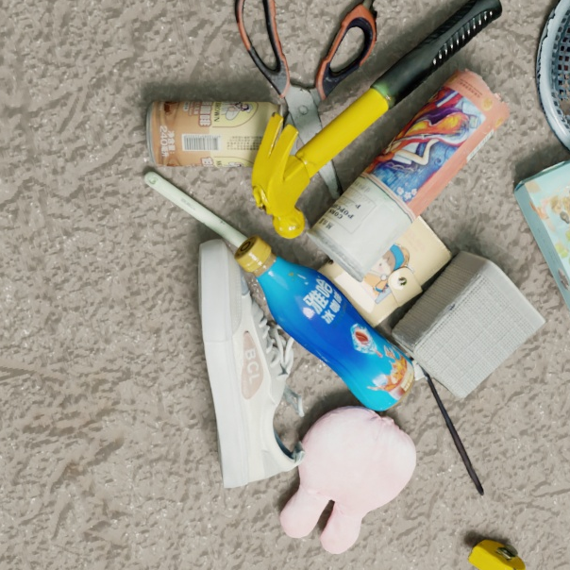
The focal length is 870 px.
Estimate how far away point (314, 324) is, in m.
0.788
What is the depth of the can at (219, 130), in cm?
77.4
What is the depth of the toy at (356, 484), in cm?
88.6
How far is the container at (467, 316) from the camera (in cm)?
85.4
